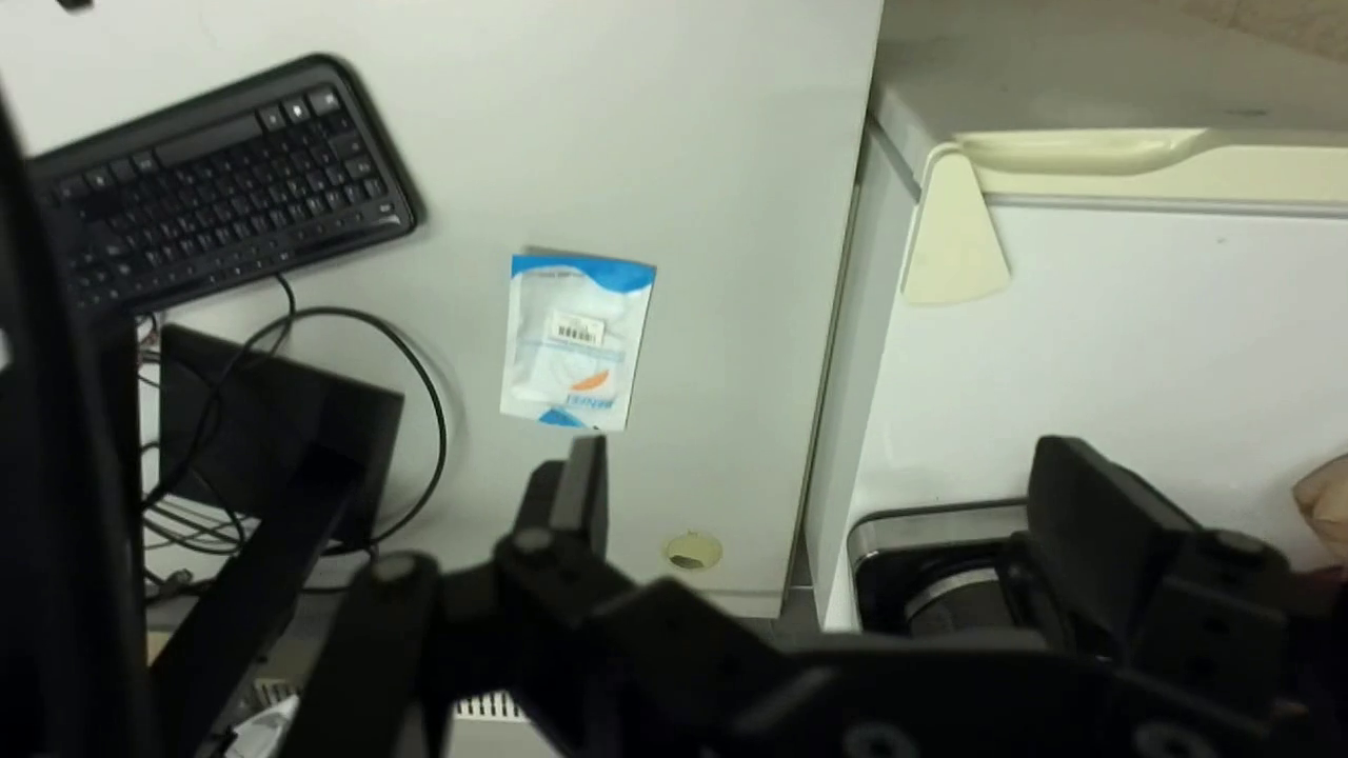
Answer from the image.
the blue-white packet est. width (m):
0.136
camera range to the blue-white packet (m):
0.778
